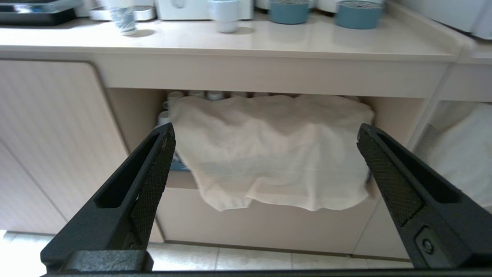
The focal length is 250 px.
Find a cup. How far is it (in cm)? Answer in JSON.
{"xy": [226, 16], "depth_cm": 62.2}
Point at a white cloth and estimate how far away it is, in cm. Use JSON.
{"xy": [267, 147], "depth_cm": 84.2}
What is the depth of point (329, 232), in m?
0.974
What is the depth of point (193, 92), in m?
0.978
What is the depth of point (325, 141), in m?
0.816
